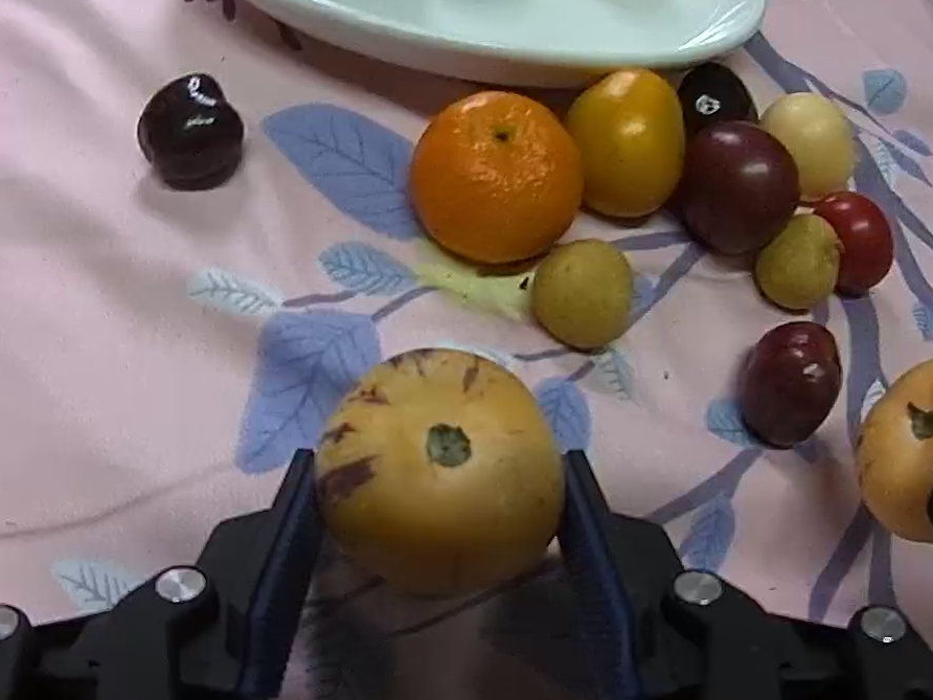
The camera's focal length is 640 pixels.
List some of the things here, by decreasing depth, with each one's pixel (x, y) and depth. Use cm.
- red cherry tomato: [864, 232]; 17.1 cm
- yellow tomato: [628, 129]; 16.3 cm
- dark dried fruit: [188, 131]; 16.1 cm

